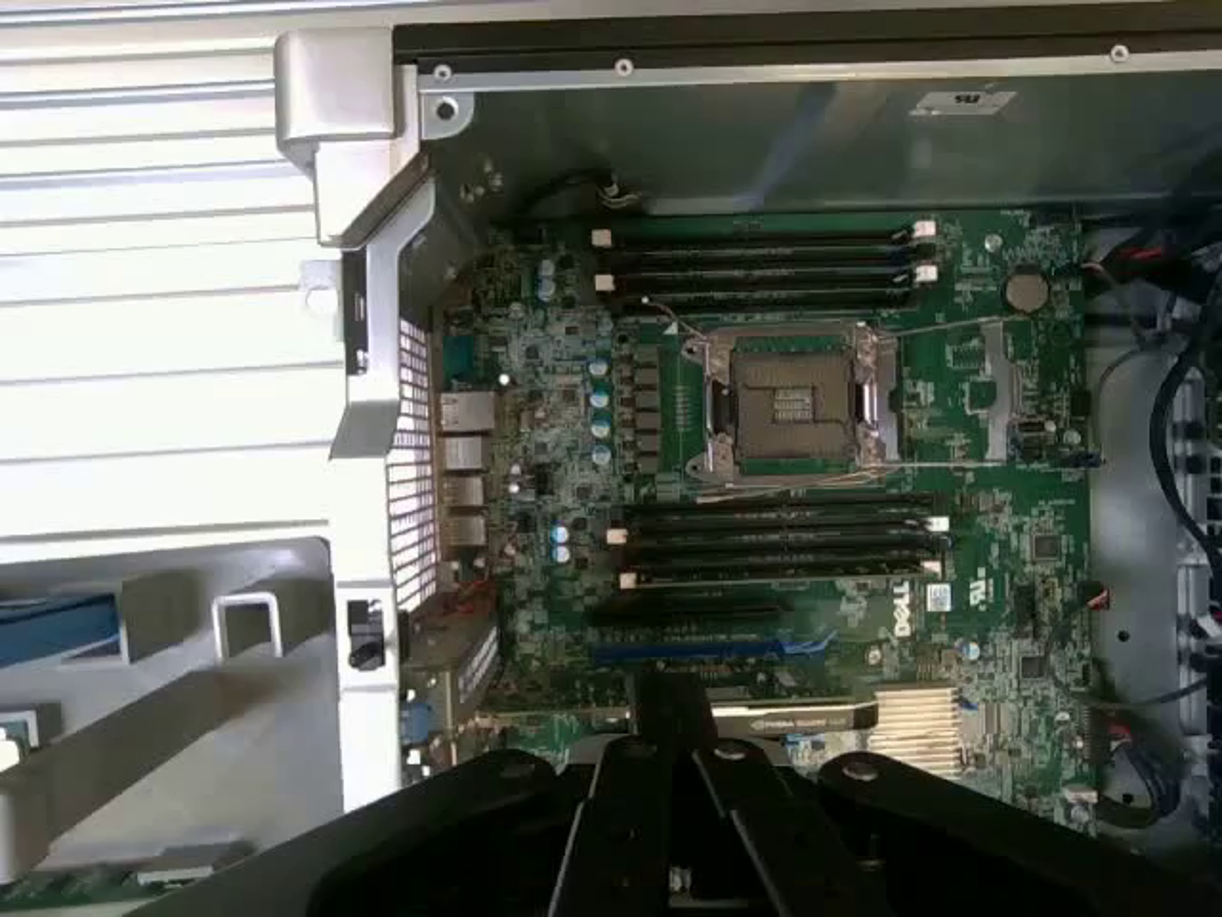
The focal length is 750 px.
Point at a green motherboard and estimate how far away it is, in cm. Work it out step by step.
Location: (863, 377)
Edge pixels: (451, 519), (1089, 519)
Size in the image = 1089 - 451 = 638 px
Real size ≈ 30.5 cm
Distance from the camera = focal length × real size / size in the image = 750 × 30.5 / 638 = 35.9 cm
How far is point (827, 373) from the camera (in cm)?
35.7
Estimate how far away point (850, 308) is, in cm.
35.7
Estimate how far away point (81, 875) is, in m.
0.363
